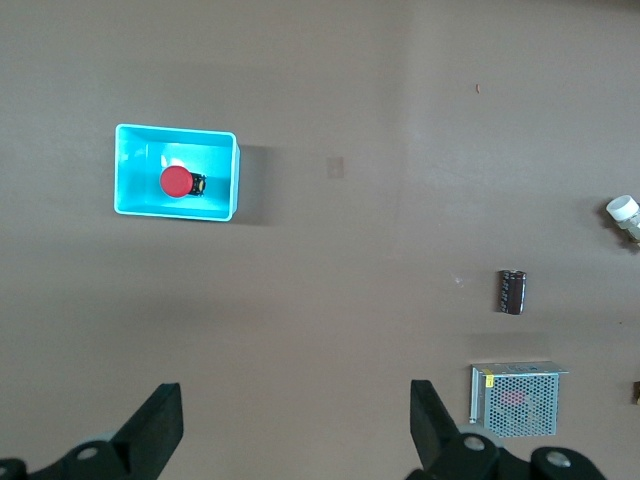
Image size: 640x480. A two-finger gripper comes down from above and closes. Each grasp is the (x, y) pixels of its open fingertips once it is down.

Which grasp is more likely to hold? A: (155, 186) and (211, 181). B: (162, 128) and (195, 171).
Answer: A

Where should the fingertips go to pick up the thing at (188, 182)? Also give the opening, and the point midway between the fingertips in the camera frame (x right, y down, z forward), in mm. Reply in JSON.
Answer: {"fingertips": [[181, 205], [186, 159]], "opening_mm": 60, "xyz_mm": [-179, -79, 497]}

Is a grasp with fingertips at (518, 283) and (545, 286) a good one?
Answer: No

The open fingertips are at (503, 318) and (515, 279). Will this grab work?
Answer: No

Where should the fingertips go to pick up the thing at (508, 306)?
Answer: [[493, 296], [527, 291]]

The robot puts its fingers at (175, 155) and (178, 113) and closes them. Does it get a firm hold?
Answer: Yes

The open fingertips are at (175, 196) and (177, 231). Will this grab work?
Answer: No

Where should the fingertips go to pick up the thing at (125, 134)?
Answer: [[185, 146], [186, 124]]

